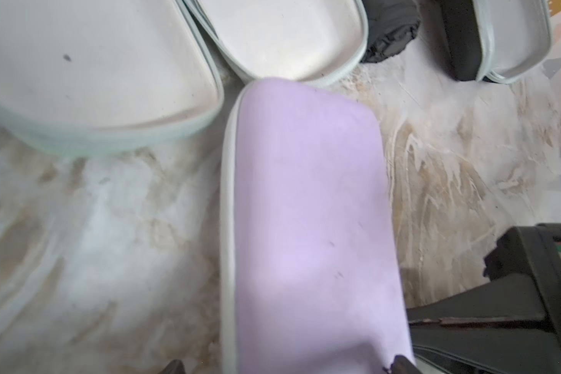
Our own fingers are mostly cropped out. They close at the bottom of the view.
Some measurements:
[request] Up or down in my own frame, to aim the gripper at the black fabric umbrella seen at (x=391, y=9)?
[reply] The gripper should go up.
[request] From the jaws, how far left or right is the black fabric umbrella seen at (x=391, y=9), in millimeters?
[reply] 63 millimeters right, approximately.
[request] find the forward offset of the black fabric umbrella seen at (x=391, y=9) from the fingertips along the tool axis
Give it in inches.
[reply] About 5.5 inches along the axis.
